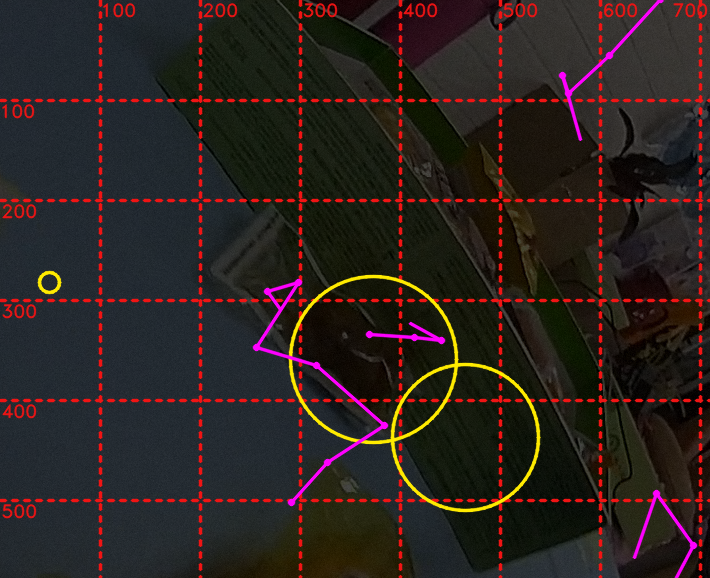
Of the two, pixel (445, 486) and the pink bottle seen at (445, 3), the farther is the pink bottle seen at (445, 3).
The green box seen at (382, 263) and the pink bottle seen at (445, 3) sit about 45.3 centimeters from each other.
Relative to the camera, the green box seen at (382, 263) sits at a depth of 27.2 centimeters.
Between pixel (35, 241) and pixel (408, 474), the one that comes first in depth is pixel (35, 241).
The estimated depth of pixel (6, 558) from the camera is 11.1 centimeters.
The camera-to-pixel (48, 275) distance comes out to 16.7 centimeters.
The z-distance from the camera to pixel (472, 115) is 97.6 centimeters.
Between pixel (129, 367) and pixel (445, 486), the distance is 16.4 centimeters.
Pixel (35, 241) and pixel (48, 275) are 1.2 centimeters apart.
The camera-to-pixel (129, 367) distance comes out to 17.3 centimeters.
